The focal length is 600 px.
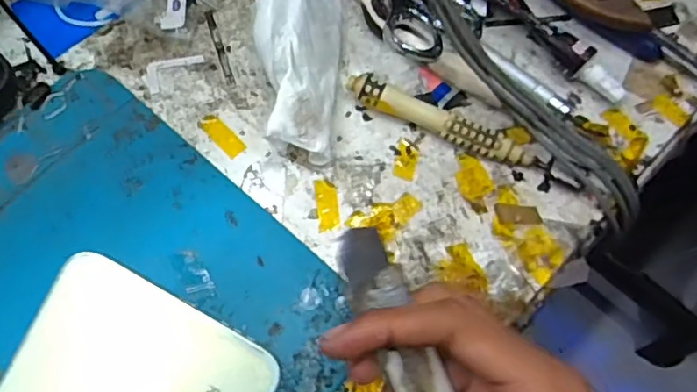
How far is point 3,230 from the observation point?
0.259 m

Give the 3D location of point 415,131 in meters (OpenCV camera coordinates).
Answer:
(0.032, -0.031, 0.302)

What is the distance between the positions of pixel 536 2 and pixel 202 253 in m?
0.227

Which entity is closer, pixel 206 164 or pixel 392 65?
pixel 206 164

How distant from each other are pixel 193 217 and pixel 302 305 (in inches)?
2.52

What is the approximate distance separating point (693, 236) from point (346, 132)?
3.335 ft

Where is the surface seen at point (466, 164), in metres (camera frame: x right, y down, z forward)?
(0.056, -0.015, 0.298)

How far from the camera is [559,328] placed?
1198mm

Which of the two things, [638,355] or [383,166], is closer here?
[383,166]

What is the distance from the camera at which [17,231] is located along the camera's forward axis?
0.259 m

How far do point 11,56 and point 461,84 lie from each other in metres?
0.228

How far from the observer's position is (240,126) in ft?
0.965

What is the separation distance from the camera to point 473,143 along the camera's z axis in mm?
292

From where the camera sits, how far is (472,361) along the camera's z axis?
7.62 inches

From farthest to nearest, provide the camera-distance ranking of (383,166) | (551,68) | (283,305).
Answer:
1. (551,68)
2. (383,166)
3. (283,305)

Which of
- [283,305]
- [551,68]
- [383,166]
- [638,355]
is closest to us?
[283,305]

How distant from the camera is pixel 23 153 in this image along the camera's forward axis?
0.274 meters

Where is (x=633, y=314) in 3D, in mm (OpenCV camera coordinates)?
(536, 226, 1185)

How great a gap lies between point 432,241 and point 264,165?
0.284 ft

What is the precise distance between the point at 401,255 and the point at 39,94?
192mm

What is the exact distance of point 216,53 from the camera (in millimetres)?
311

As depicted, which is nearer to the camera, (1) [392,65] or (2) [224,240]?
(2) [224,240]

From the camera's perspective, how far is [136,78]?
29.9cm
